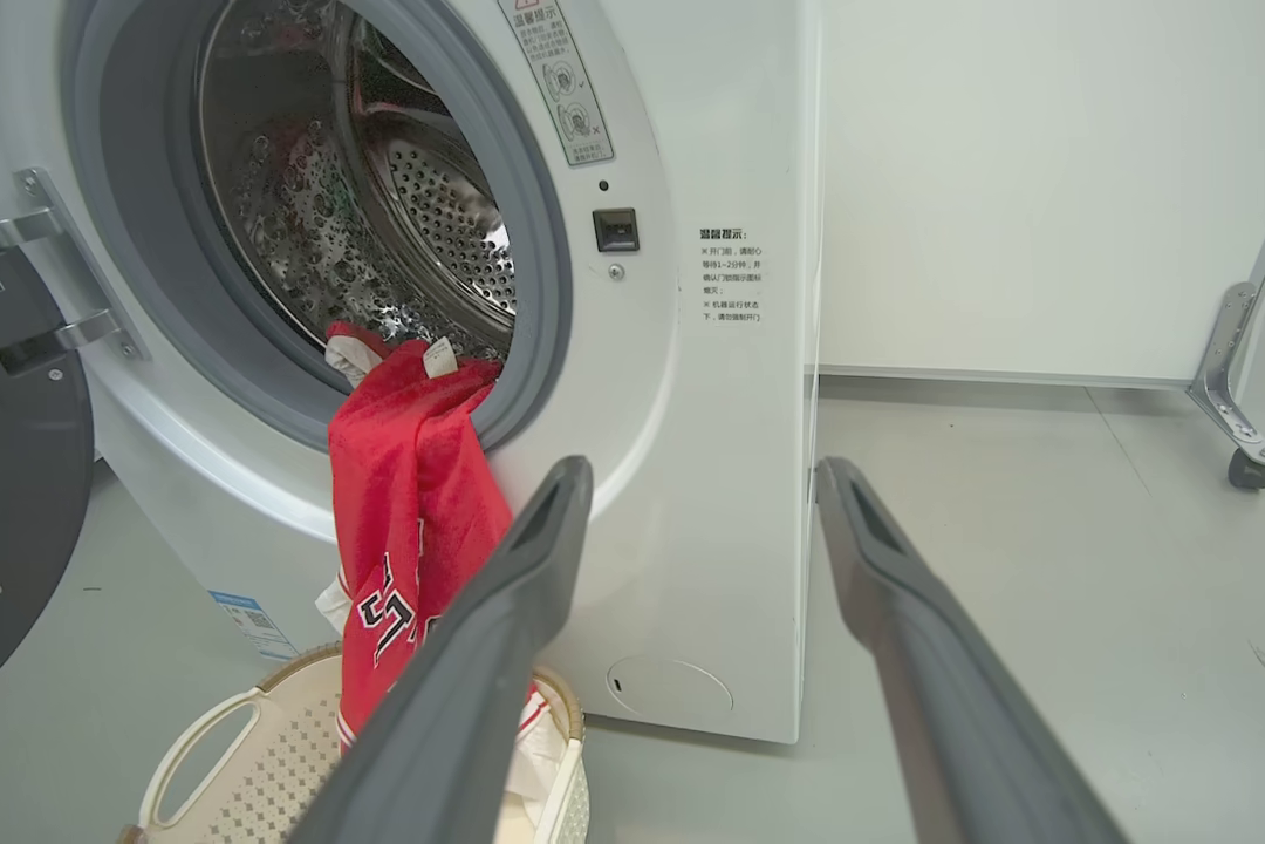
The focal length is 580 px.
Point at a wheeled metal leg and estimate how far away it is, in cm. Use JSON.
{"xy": [1257, 458], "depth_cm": 72.2}
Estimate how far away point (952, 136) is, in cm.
73.0
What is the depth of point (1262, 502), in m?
0.735
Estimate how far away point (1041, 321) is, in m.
0.840
